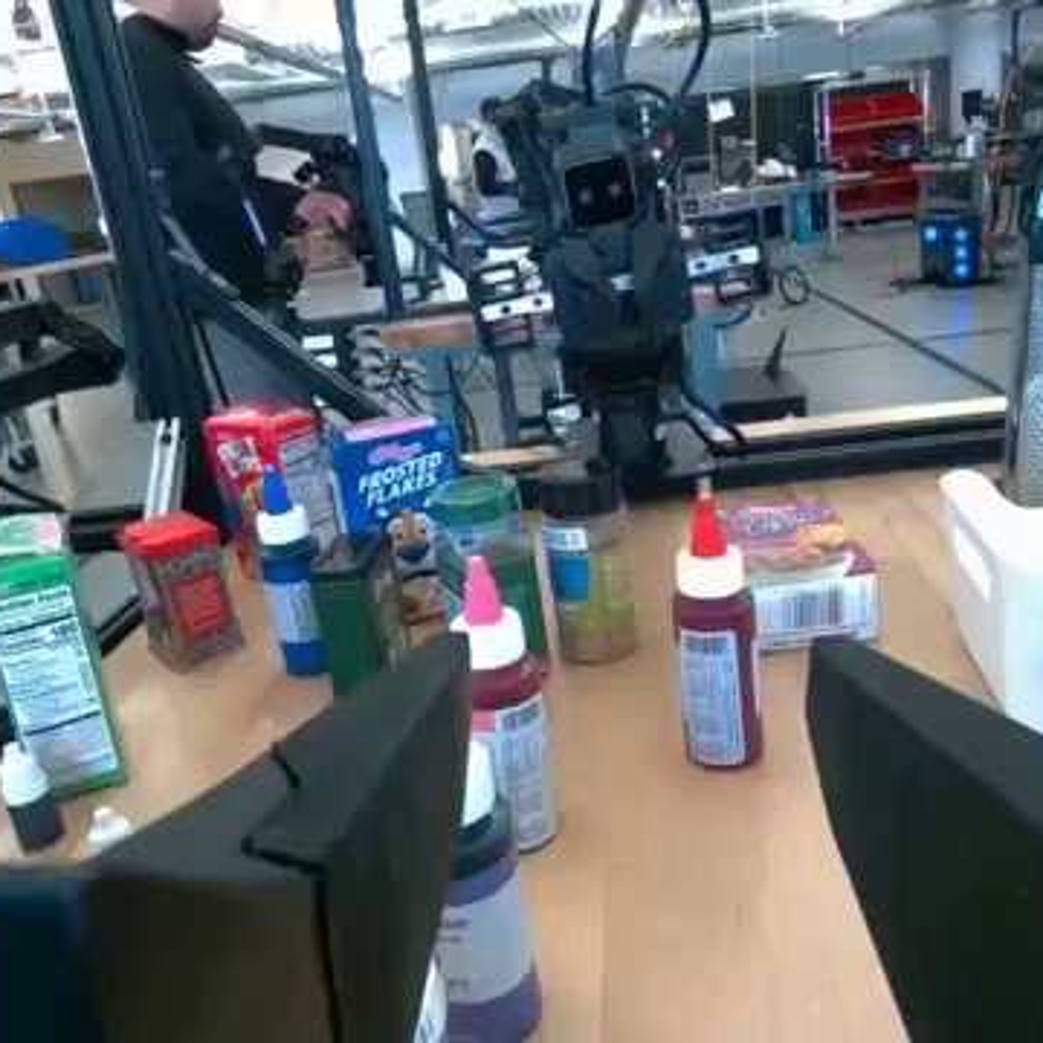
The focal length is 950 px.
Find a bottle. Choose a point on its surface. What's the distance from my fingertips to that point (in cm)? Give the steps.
Where the fingertips would meet: pixel (653, 677), depth ≈ 10.9 cm
Bottle: pixel (502, 685), depth ≈ 35.1 cm
Ahead = object depth − fingertip depth = 35.1 − 10.9 = 24.2 cm
Right of the fingertips ≈ -3.3 cm
Down from the fingertips ≈ 4.4 cm
Total distance = √(ahead² + right² + down²) = √(24.2² + (-3.3)² + 4.4²) = 24.8 cm
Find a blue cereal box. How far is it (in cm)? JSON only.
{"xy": [395, 453], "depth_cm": 56.4}
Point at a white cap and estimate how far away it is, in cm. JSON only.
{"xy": [21, 772], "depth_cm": 41.0}
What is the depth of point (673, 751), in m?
0.427
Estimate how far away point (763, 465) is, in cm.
75.7
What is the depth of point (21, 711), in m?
0.428
